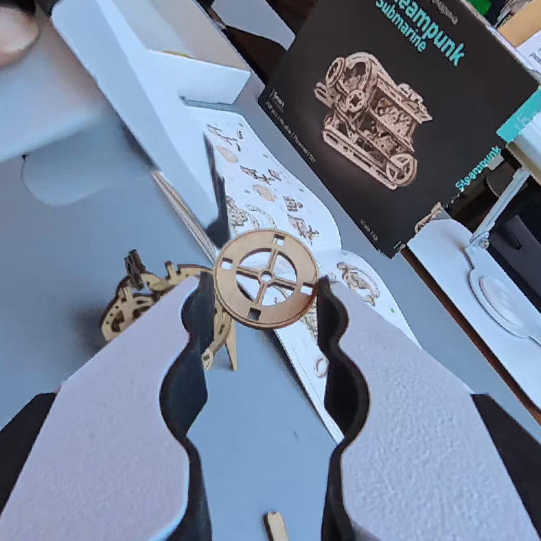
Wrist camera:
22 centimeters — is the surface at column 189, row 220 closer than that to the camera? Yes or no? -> No.
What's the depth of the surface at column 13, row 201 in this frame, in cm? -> Roughly 28.0 centimeters from the viewpoint.
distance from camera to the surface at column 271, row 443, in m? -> About 0.268 meters from the camera.
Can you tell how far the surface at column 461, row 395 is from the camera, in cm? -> Somewhere near 9.1 centimeters.
